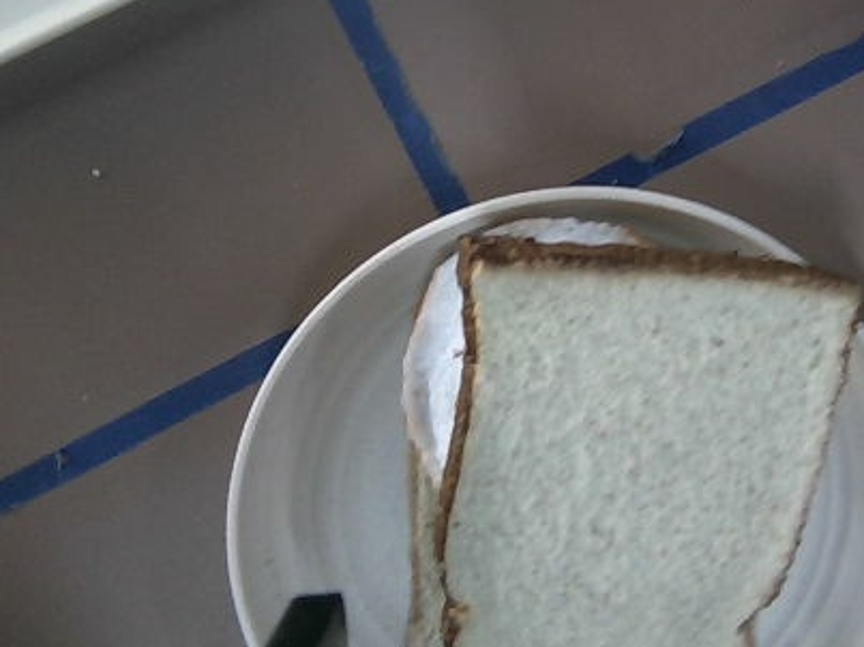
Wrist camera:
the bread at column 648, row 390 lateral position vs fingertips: 0.8cm to the right
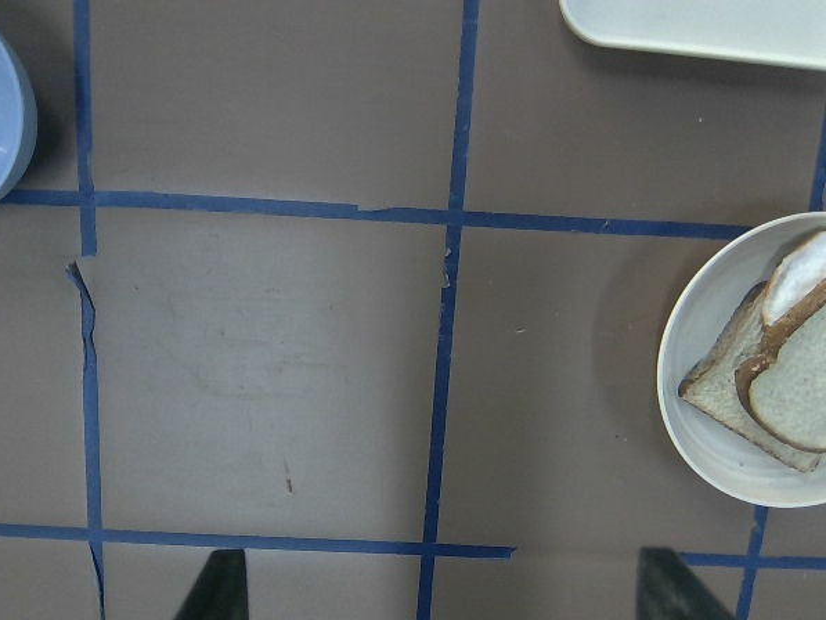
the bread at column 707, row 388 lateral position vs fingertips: 20.2cm to the right
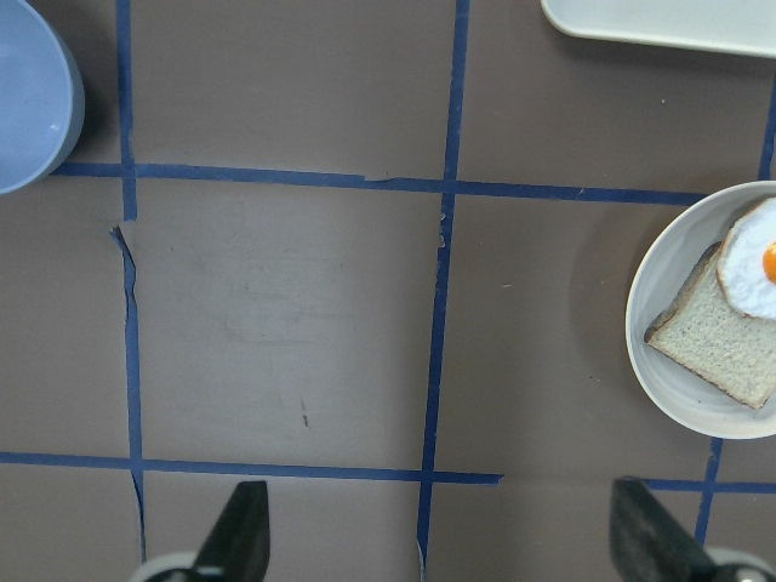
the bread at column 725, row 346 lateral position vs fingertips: 24.4cm to the right
